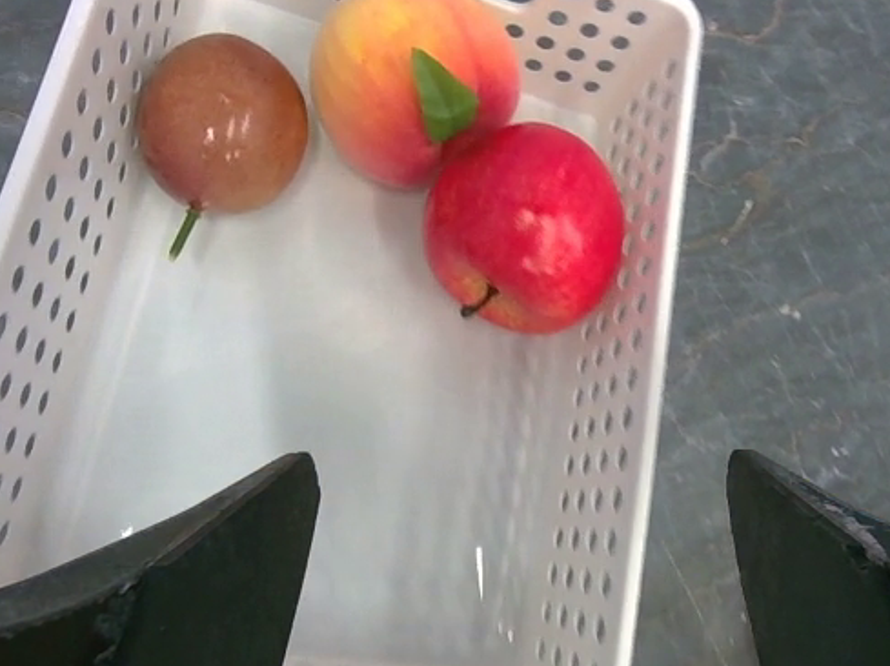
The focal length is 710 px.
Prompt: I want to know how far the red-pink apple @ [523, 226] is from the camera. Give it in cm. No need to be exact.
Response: approximately 25 cm

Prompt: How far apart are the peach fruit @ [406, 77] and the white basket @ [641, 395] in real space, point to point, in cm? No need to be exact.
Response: approximately 14 cm

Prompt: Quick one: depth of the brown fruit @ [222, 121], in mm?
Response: approximately 250 mm

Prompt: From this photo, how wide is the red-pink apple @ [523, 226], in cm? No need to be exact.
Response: approximately 8 cm

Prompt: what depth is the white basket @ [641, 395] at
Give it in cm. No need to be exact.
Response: approximately 25 cm

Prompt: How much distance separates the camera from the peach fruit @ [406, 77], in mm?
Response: approximately 249 mm

